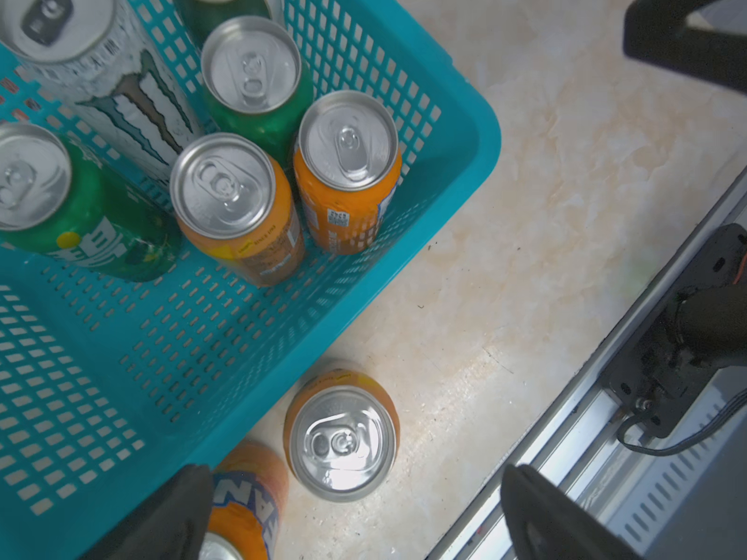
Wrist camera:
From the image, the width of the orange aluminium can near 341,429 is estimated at 5.8 centimetres.
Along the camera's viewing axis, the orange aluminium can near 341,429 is 15.7 centimetres out.
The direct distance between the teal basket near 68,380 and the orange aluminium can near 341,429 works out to 21.6 centimetres.
